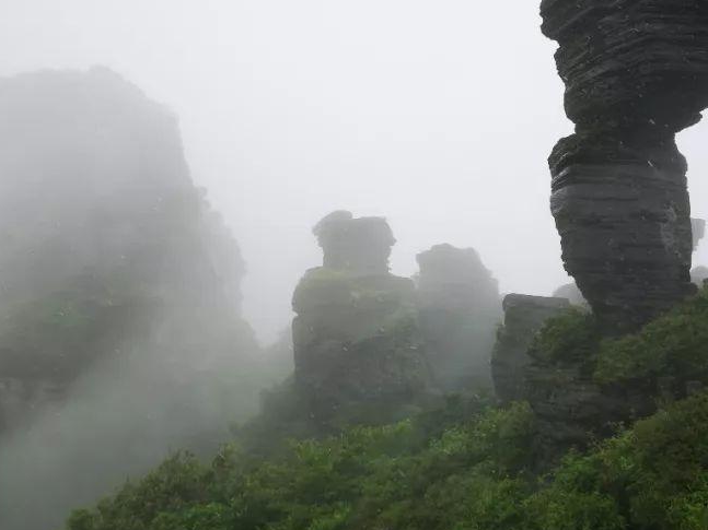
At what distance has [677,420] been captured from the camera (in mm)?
9552

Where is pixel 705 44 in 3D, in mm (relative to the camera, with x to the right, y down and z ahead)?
(8231, -5158, 13318)

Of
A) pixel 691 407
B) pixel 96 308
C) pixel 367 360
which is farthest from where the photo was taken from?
pixel 96 308

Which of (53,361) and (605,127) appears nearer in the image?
(605,127)

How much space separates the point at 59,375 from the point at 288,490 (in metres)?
35.6

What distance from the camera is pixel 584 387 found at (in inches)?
505

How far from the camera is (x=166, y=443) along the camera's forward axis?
4684 cm

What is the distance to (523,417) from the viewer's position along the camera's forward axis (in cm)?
1481

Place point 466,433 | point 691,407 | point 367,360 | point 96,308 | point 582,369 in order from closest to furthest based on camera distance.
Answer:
1. point 691,407
2. point 582,369
3. point 466,433
4. point 367,360
5. point 96,308

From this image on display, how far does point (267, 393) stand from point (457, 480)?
3046 centimetres

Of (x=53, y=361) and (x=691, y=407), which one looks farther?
(x=53, y=361)

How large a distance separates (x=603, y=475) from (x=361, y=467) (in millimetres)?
8136

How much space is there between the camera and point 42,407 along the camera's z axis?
4361cm

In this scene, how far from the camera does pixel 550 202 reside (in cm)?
1535

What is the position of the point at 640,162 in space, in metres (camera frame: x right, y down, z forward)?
(7.21, -2.57, 14.27)

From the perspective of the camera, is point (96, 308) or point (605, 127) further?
point (96, 308)

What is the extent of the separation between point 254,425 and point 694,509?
33417 mm

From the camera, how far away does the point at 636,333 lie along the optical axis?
13455 millimetres

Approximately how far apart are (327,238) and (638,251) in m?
37.4

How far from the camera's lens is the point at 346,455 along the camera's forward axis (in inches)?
660

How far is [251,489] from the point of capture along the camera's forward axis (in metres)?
15.3

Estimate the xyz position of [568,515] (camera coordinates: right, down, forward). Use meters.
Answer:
(3.72, 4.35, 9.73)

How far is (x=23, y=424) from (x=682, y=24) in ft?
153
